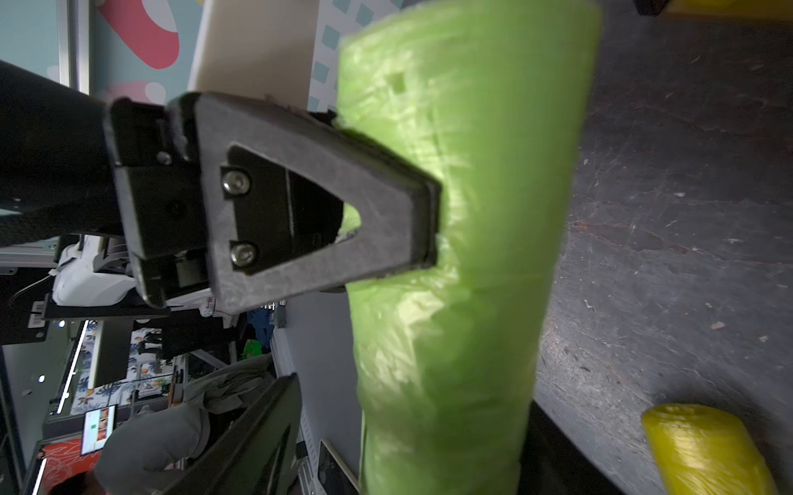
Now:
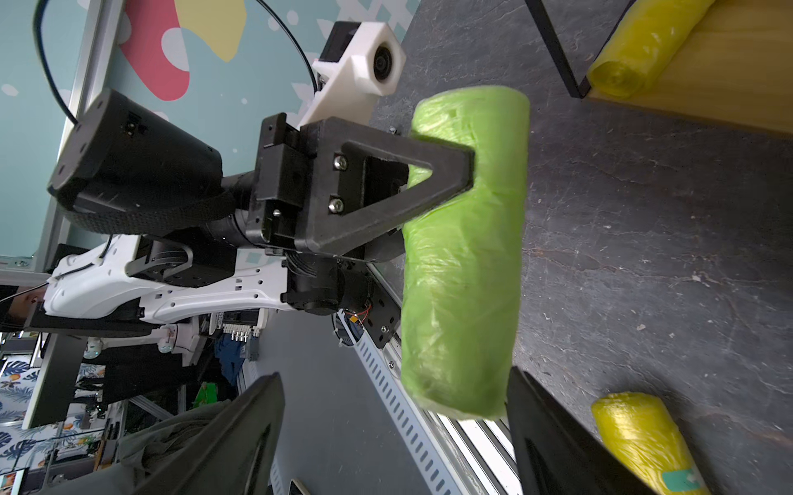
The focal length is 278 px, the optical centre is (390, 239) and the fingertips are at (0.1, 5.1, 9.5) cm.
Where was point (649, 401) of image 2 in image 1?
[725, 425]
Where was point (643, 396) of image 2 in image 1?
[716, 415]
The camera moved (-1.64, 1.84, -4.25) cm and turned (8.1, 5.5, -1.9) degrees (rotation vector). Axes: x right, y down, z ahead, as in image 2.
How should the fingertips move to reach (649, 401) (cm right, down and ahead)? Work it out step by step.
In image 1: (725, 425)
Lens distortion: small
Corrected for the turn = (725, 425) rotated by (-8.1, -5.5, 1.9) degrees = (690, 474)
Shift in y = 474 - 401 = 73 px
Pixels from centre = 474 - 239 = 235 px
Depth = (focal length * move down - pixels from centre * move ahead) / shift = (278 * 1.84 - 235 * (-4.25)) / 73 = (511.52 - (-998.75)) / 73 = 1510.27 / 73 = 20.7 cm
Right of the camera: about 19.4 cm
Down from the camera: about 11.3 cm
Offset = (right, down, depth) - fingertips = (19.4, 11.3, 20.7) - (0.1, 5.1, 9.5) = (19.3, 6.2, 11.2) cm
Is that point where the fingertips would close? no
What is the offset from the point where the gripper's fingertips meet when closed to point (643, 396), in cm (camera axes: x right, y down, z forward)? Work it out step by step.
In image 1: (716, 415)
Lens distortion: small
Corrected for the turn = (716, 415) rotated by (-8.1, -5.5, 1.9) degrees = (681, 464)
Shift in y = 464 - 396 = 68 px
Pixels from centre = 464 - 239 = 225 px
Depth = (focal length * move down - pixels from centre * move ahead) / shift = (278 * 1.84 - 225 * (-4.25)) / 68 = (511.52 - (-956.25)) / 68 = 1467.77 / 68 = 21.6 cm
Right of the camera: about 19.8 cm
Down from the camera: about 11.5 cm
Offset = (right, down, depth) - fingertips = (19.8, 11.5, 21.6) - (0.1, 5.1, 9.5) = (19.7, 6.4, 12.1) cm
Is that point where the fingertips would close? no
